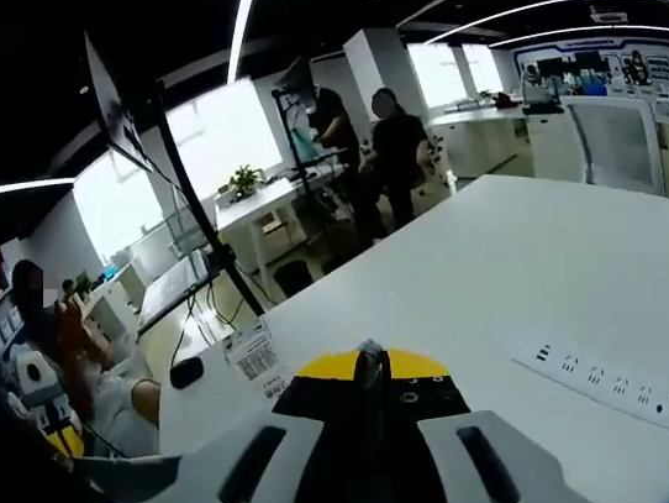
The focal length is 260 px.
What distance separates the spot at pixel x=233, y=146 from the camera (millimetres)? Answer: 3853 mm
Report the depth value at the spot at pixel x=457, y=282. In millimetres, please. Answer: 429 mm
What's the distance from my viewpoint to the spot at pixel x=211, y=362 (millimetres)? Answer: 491 mm
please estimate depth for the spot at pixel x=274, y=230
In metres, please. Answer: 3.750 m
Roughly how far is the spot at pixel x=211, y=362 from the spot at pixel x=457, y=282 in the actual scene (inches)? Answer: 20.9 in
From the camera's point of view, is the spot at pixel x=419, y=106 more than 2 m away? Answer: yes
